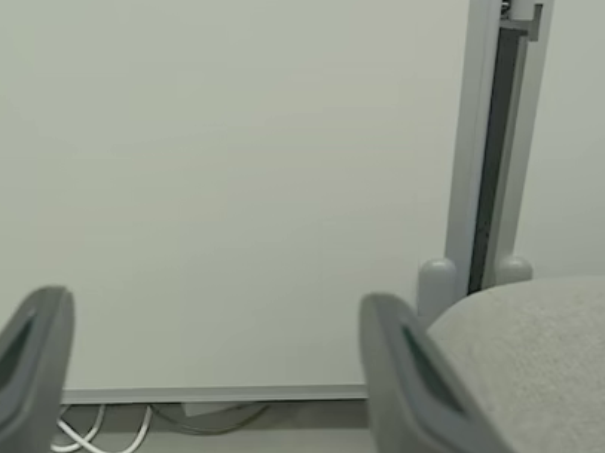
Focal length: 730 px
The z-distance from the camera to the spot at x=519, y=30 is 72.3 cm.
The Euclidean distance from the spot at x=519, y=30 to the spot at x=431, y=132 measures 12.2 cm.
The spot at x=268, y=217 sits 76.9 cm from the camera.
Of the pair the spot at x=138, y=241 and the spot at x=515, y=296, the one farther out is the spot at x=138, y=241.
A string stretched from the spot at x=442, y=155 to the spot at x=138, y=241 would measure 32.7 cm.
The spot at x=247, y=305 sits 80.9 cm from the camera.
